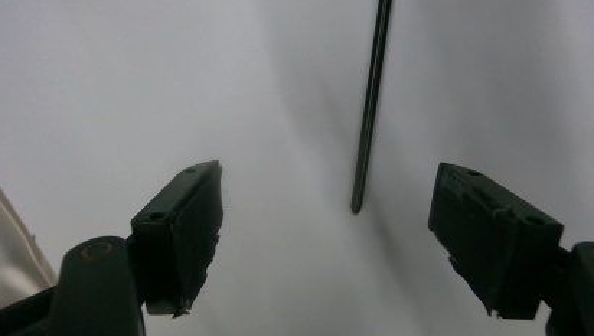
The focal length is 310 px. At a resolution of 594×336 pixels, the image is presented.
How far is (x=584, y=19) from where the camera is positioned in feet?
0.44

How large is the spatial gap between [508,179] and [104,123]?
21.4 cm

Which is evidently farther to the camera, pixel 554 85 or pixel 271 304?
pixel 271 304

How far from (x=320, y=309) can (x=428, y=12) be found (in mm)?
165

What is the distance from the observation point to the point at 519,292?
0.230ft

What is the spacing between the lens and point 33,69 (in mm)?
171

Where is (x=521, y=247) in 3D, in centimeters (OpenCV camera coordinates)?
(4.8, 1.7, 6.7)

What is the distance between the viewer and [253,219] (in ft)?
0.57

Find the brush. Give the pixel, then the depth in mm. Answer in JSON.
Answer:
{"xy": [371, 110], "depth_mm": 154}

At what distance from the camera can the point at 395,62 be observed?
148mm

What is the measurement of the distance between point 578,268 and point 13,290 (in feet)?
0.96

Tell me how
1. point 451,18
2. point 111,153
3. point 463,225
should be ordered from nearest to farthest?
point 463,225 < point 451,18 < point 111,153

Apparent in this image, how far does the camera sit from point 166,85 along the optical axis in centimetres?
16.4

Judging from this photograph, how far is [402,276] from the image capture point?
0.563 feet

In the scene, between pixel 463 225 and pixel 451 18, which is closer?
pixel 463 225

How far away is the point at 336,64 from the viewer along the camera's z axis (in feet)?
0.50

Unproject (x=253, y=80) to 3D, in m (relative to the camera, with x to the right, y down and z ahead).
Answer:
(-0.022, -0.044, 0.158)

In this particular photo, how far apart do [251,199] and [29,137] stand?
13.7cm
